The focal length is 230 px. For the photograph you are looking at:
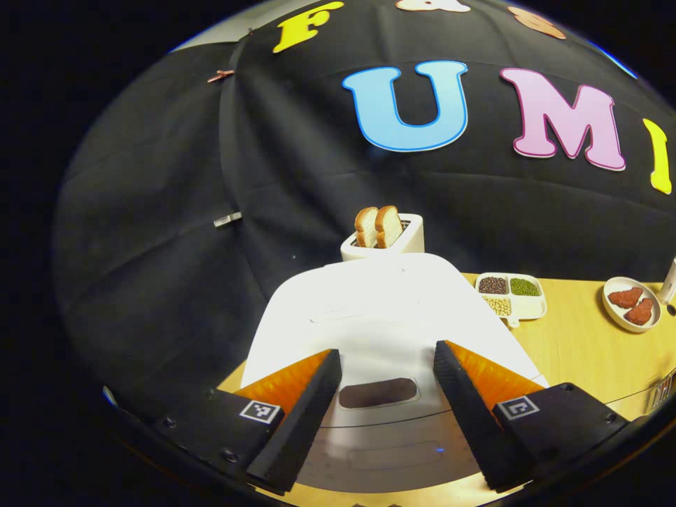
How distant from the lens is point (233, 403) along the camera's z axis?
7.1 cm

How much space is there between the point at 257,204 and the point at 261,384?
76.7 centimetres

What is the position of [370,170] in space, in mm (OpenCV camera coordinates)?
(79, -255, 569)

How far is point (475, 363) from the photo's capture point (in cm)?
10.3

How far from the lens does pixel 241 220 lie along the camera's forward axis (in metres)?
0.79

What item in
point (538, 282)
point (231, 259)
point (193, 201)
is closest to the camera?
point (538, 282)

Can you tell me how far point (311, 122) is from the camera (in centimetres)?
57.8

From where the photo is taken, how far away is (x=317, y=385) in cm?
10.5

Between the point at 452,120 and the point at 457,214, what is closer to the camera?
the point at 452,120

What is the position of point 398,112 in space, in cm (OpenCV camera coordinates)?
(13.1, -41.0, 45.2)

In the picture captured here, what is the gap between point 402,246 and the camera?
39.3cm

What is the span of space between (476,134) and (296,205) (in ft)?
1.92

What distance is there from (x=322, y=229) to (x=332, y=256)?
4.27 inches

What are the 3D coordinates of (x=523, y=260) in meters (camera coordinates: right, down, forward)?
(0.493, 0.020, 0.454)

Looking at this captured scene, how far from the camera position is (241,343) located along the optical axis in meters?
0.80

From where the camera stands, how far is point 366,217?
41.1 centimetres

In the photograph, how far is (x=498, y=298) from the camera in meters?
0.37

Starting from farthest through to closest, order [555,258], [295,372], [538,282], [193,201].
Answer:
[193,201] > [555,258] > [538,282] > [295,372]

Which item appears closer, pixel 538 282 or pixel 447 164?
pixel 538 282

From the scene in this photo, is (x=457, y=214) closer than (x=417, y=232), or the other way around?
(x=417, y=232)

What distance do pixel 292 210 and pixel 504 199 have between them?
63.8cm

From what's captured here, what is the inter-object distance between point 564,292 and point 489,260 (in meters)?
0.24

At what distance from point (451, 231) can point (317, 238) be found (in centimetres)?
42.9
